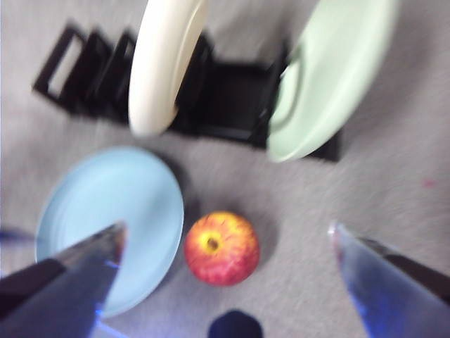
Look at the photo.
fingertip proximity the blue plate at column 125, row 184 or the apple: The apple
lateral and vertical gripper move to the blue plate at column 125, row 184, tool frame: 13.6 cm to the left and 9.8 cm down
